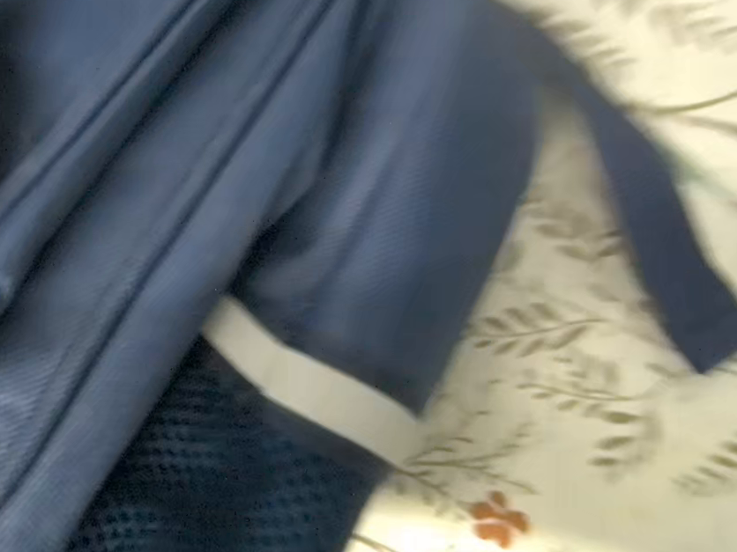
| camera proximity pixel x=705, y=156 vs pixel x=166, y=196 | Pixel x=166, y=196. |
| pixel x=219, y=310 camera distance | 113 mm. |
| nearer to lens (pixel x=675, y=402 / pixel x=12, y=1) | Pixel x=12, y=1. |
| pixel x=470, y=114 depth from viewpoint | 142 mm. |
| distance between pixel x=705, y=156 and pixel x=470, y=114 | 91 mm. |
| camera depth of pixel x=288, y=73 | 117 mm. |
